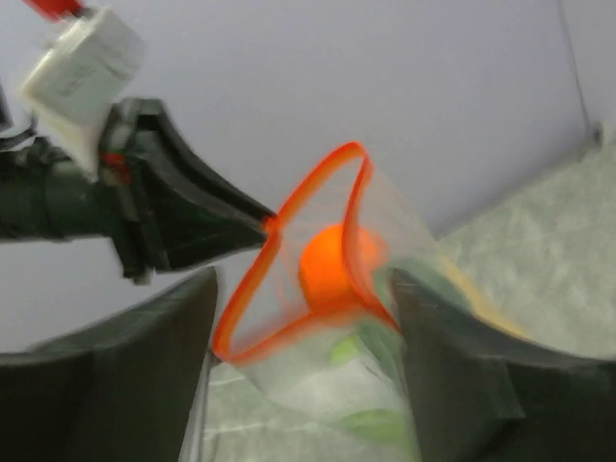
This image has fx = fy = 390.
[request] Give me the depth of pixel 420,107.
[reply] 53.8cm
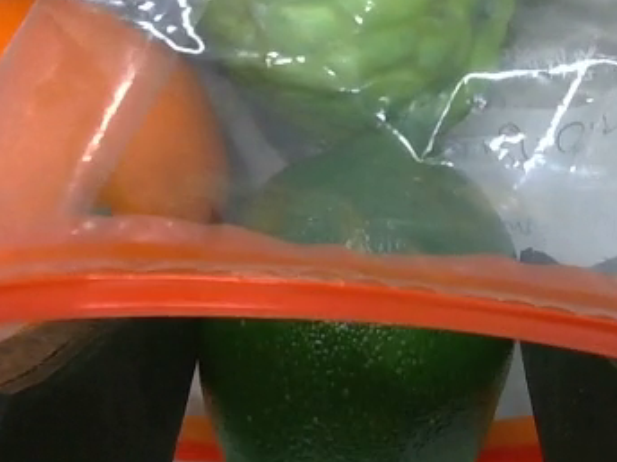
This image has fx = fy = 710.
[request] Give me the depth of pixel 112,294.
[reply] 10.6cm
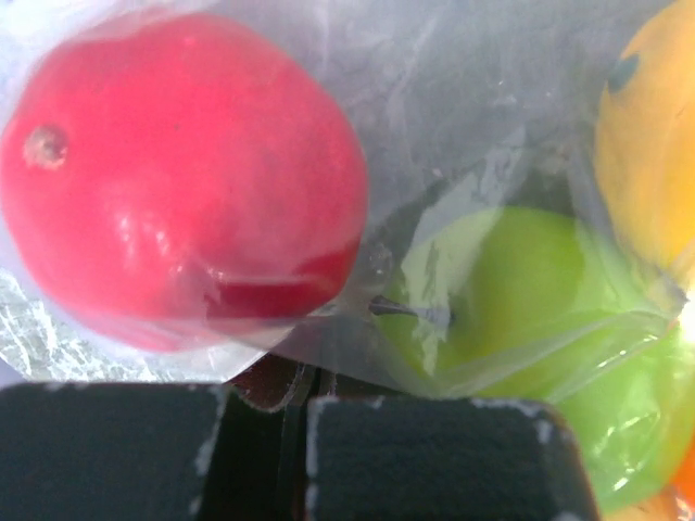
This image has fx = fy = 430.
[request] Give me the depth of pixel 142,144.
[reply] 10.1cm
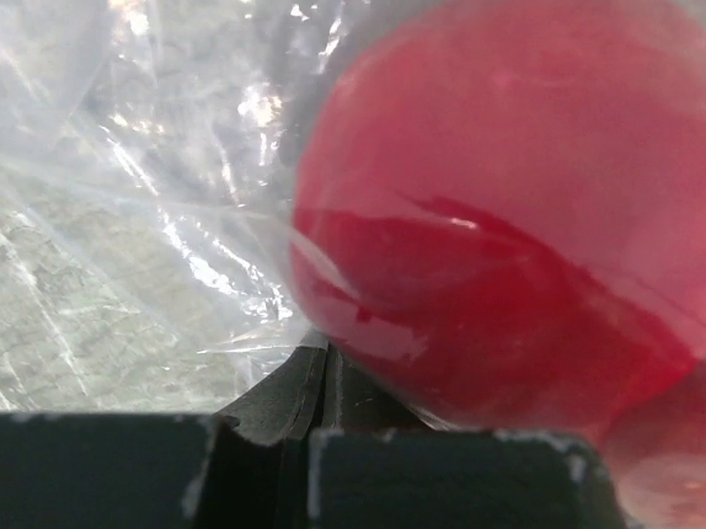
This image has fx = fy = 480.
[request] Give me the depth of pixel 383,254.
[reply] 9.6cm
